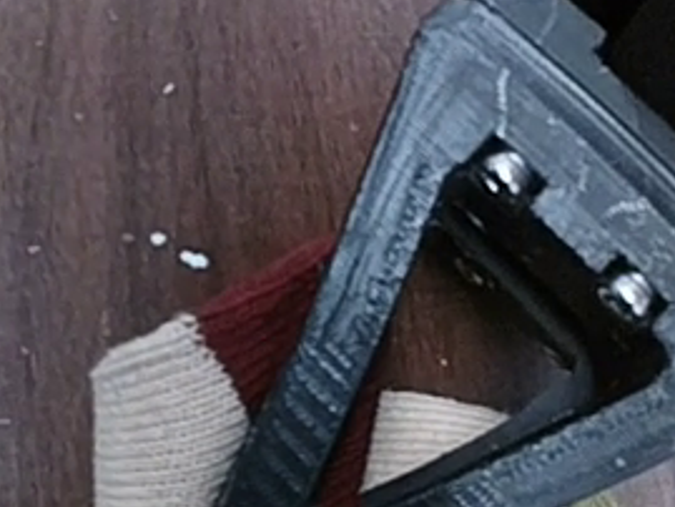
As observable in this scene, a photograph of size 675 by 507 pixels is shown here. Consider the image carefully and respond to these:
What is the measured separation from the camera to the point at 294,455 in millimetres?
105

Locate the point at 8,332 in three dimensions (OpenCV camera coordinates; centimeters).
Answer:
(-5.1, 1.2, 12.6)

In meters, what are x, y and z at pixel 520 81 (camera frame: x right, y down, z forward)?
(0.022, -0.020, 0.099)

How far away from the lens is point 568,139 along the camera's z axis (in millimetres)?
99

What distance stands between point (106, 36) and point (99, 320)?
0.052 meters

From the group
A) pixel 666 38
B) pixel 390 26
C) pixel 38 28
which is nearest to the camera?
pixel 666 38

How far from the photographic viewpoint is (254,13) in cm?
16.3

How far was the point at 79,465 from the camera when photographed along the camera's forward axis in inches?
4.96

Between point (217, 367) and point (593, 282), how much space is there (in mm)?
50

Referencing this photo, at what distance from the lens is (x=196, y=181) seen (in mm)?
148

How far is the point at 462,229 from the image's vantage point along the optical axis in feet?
0.432

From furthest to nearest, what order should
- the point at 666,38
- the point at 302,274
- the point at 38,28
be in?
the point at 38,28 > the point at 302,274 > the point at 666,38

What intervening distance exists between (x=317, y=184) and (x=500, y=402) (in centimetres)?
5.5

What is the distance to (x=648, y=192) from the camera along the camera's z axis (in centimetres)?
9.7

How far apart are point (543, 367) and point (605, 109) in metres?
0.083

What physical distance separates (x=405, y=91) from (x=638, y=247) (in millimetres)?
33

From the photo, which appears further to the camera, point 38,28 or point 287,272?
point 38,28

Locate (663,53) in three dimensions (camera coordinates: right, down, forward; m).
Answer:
(0.038, -0.022, 0.092)

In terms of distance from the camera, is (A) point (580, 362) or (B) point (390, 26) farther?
(B) point (390, 26)

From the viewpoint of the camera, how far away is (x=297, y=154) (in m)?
0.159

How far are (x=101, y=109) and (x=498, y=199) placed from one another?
7.4 centimetres

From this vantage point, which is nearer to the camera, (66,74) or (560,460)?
(560,460)

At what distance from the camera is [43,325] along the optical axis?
0.422 ft
